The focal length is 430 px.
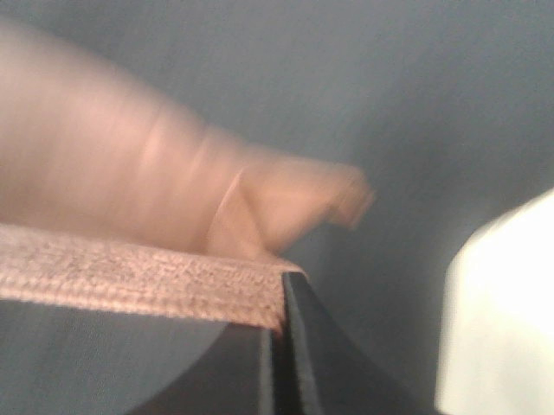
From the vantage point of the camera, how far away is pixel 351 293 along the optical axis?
0.29 metres
